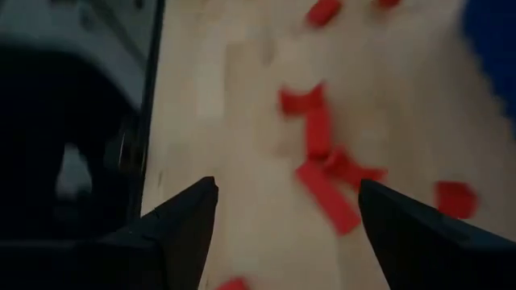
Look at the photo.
### If this photo were flipped vertically, which side of the red block at x=339, y=212 would the small red plastic brick at x=457, y=201 appear on, left or right?
Right

### If the gripper needs to reach the red block at x=339, y=212, does it go left or right from the camera's viewpoint?
Right

### If the robot turns its camera a little to the left, does the small red plastic brick at x=457, y=201 move toward the middle of the view?
No

